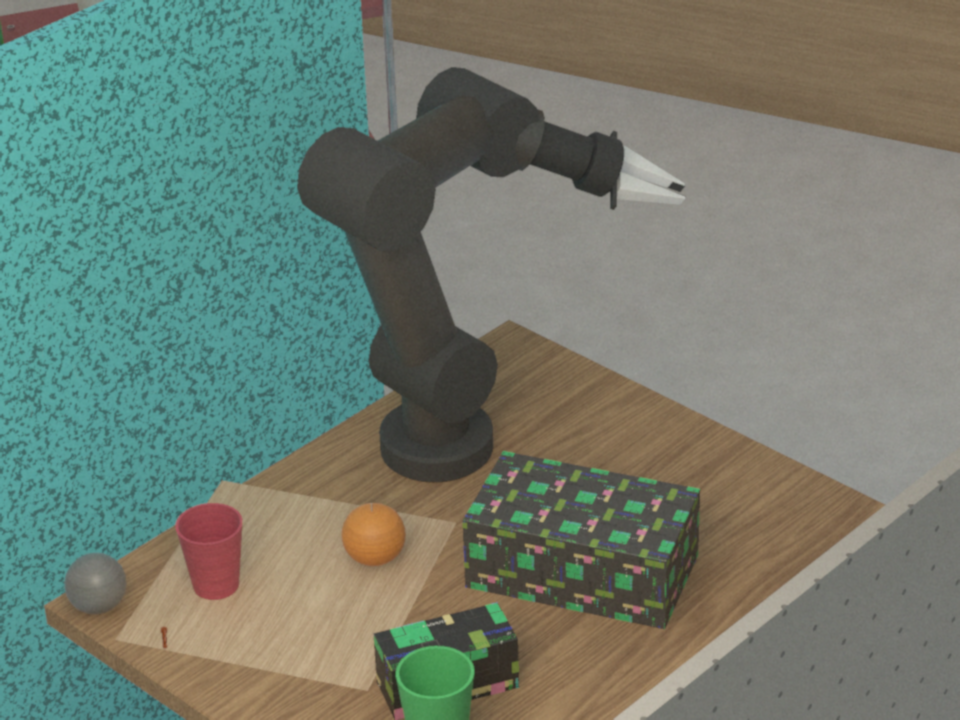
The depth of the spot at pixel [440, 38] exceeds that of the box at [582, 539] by 8.5ft.
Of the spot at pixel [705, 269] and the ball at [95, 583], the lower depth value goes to the ball at [95, 583].
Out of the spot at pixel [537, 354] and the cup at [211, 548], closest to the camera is the cup at [211, 548].
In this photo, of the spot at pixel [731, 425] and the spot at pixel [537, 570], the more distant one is the spot at pixel [731, 425].
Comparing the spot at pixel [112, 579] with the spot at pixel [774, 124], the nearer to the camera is the spot at pixel [112, 579].
